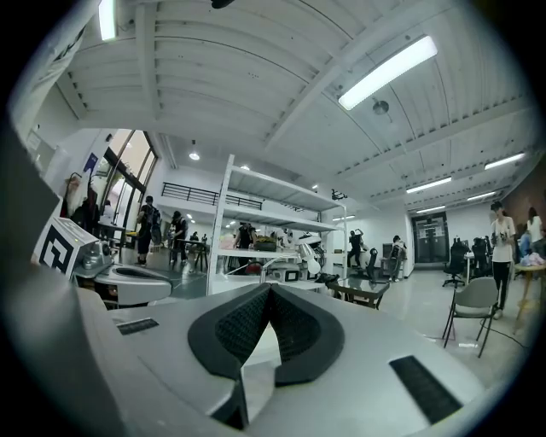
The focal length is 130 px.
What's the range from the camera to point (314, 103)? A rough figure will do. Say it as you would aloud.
One hundred twenty-eight centimetres.
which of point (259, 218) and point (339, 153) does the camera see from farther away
Point (339, 153).
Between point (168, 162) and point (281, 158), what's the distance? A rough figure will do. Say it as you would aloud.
Six hundred ninety-two centimetres.
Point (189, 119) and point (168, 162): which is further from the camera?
Point (168, 162).
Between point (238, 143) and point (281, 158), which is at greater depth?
Point (281, 158).
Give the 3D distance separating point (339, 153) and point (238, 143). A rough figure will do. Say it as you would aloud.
One hundred eighty-four centimetres.
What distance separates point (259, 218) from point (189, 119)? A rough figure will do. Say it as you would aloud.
One hundred ninety centimetres.
